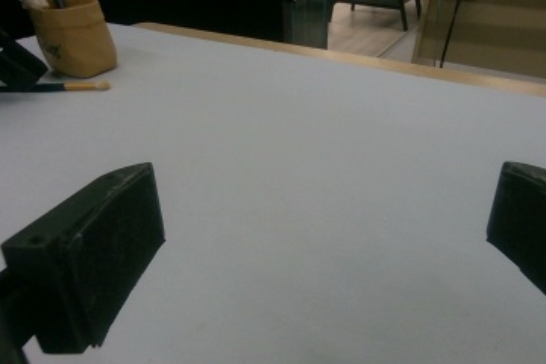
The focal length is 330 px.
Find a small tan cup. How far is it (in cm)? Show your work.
Pixel: (73, 34)
Edge pixels: (41, 49), (107, 27)
Apparent size = √((107 − 41)² + (49 − 27)²) = 70 px
Real size ≈ 7.8 cm
Depth = focal length × real size ÷ apparent size = 330 × 7.8 ÷ 70 = 36.8 cm
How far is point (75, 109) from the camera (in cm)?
33.5
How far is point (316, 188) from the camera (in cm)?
23.5
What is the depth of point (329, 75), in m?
0.40
